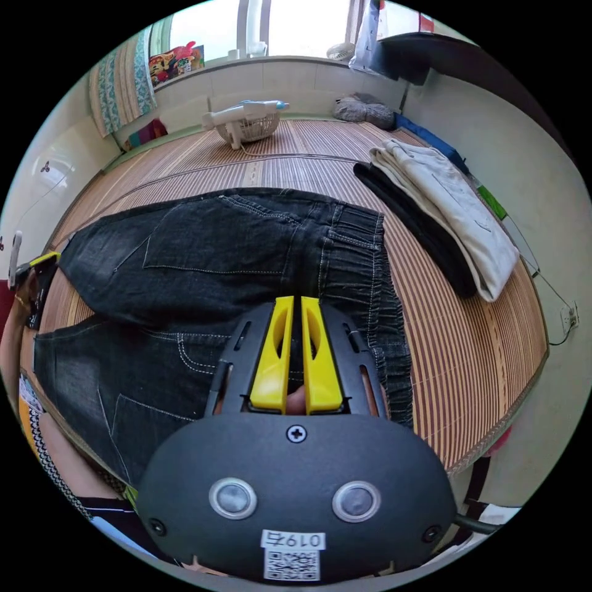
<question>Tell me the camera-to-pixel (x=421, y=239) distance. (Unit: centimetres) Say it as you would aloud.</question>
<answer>twenty-six centimetres</answer>
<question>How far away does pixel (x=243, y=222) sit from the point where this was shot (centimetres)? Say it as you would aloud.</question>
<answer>twenty-five centimetres</answer>
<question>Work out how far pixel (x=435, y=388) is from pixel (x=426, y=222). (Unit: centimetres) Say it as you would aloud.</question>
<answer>twenty-eight centimetres</answer>
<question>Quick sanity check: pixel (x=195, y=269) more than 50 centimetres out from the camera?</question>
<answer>no</answer>
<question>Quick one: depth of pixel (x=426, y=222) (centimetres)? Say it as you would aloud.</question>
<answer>twenty-five centimetres</answer>
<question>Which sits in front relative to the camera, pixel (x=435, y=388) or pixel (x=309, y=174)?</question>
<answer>pixel (x=435, y=388)</answer>
